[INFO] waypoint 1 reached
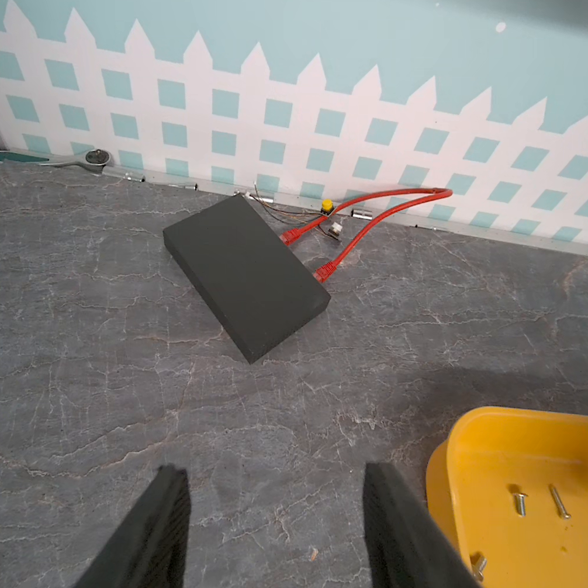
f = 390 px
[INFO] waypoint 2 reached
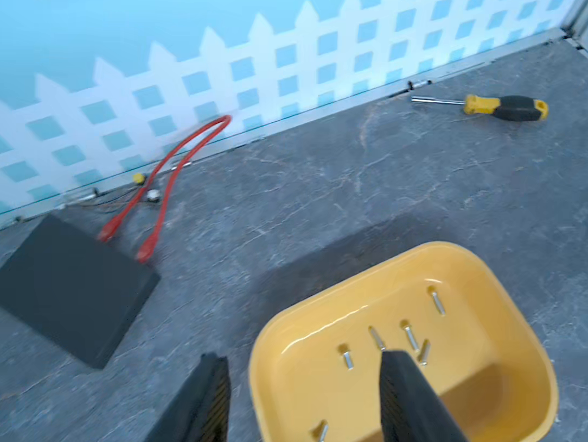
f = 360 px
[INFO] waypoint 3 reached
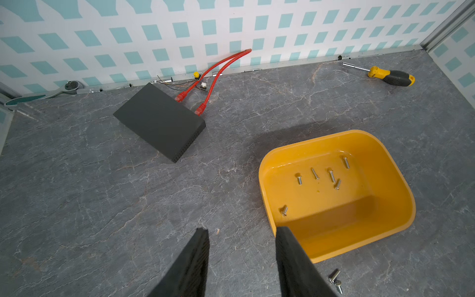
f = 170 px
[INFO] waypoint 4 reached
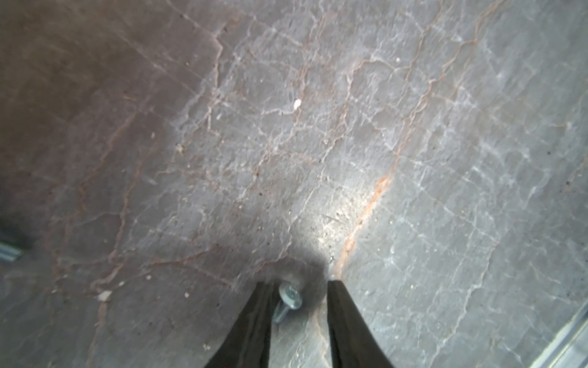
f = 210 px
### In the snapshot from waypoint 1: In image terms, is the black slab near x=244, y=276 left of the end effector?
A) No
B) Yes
B) Yes

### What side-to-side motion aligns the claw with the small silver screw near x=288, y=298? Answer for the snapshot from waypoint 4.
left by 0.4 centimetres

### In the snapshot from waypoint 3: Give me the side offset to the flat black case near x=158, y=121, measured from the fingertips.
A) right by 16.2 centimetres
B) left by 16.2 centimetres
B) left by 16.2 centimetres

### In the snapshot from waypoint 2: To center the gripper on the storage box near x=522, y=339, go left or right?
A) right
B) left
A) right

